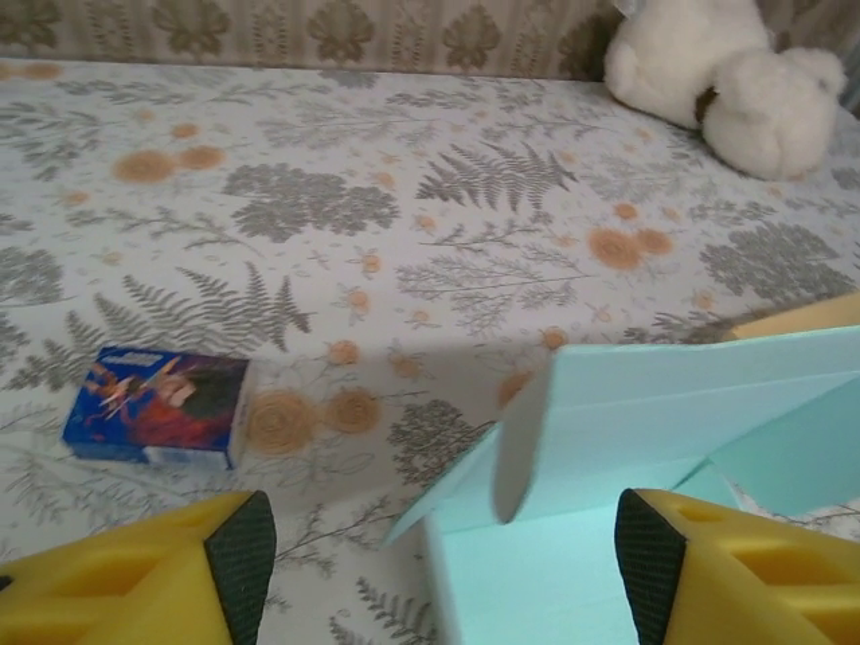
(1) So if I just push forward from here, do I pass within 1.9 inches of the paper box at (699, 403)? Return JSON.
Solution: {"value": false}
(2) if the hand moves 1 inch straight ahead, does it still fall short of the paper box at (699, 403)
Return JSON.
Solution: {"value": true}
